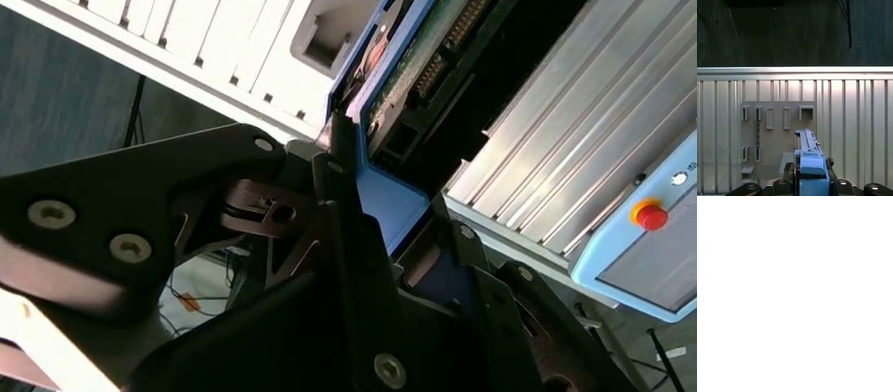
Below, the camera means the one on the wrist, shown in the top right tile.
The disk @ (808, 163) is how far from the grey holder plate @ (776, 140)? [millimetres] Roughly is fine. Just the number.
354

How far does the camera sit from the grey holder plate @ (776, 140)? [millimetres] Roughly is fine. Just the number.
467

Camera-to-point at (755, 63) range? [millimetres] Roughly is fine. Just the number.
1304

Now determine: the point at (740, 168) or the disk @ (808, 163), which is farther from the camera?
point at (740, 168)

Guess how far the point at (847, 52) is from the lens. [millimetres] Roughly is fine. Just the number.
1300

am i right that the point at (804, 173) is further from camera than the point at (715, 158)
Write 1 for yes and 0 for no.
0

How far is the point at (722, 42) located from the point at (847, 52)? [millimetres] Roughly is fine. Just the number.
961

